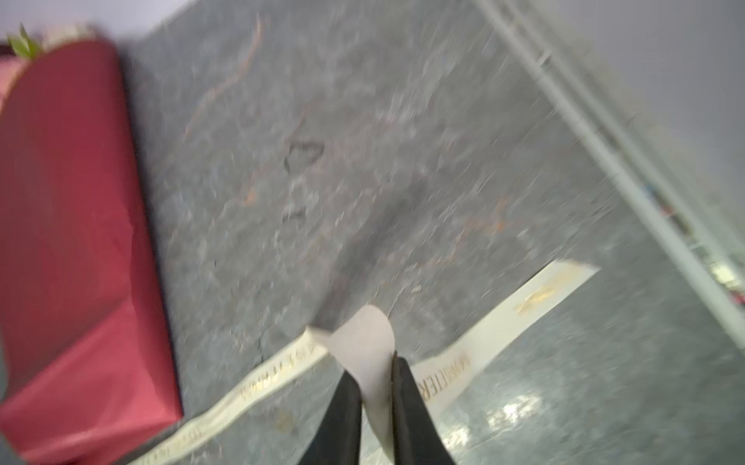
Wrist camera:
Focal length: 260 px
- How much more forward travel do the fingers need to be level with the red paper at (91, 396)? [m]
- 0.089 metres
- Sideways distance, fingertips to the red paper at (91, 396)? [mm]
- left: 260 millimetres
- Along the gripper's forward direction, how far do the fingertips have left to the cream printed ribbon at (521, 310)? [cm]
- 9.8 centimetres
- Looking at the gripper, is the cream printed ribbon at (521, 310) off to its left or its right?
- right
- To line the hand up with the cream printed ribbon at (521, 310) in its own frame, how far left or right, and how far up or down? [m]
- right: 0.121 metres / down: 0.069 metres
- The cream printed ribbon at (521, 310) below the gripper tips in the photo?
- no
